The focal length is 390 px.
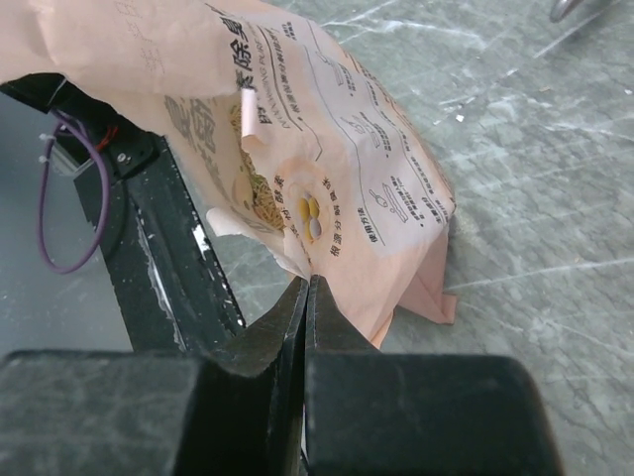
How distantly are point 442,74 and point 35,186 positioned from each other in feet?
1.623

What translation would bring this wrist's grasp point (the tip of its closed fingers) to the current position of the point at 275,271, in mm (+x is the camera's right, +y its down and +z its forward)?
(-39, 13, 205)

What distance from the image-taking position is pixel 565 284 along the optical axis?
27.7 centimetres

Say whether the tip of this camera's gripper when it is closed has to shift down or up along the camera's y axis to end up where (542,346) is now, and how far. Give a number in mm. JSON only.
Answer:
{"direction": "down", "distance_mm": 60}

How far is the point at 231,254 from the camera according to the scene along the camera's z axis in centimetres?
37.4

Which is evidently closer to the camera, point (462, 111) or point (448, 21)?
point (462, 111)

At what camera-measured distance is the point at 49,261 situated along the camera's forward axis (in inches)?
17.50

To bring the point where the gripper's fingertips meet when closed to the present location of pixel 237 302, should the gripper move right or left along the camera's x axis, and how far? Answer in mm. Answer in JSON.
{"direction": "left", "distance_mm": 75}

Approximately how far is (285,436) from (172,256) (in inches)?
14.20

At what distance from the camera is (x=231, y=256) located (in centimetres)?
37.3

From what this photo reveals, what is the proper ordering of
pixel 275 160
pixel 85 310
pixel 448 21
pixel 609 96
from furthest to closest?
pixel 85 310, pixel 448 21, pixel 609 96, pixel 275 160

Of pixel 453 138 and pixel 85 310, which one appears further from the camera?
pixel 85 310

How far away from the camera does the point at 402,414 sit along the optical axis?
0.100ft

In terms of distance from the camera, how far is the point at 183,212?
0.402 m

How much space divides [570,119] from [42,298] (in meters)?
0.554

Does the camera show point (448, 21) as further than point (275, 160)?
Yes

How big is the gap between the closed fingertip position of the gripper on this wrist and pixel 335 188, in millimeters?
41

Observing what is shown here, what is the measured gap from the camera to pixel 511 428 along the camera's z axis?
1.17 inches

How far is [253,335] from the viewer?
0.089 meters

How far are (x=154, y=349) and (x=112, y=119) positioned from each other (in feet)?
0.879

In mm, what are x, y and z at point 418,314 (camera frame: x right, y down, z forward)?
(74, 62, 305)

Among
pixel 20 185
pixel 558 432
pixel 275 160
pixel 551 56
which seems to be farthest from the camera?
pixel 20 185

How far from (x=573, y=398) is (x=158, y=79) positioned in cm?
30.5

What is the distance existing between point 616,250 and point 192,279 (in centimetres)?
35.3

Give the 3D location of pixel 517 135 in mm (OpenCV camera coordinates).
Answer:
(156, -81, 312)

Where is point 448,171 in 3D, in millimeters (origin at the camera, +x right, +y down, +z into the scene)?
(103, -54, 323)

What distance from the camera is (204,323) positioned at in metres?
0.363
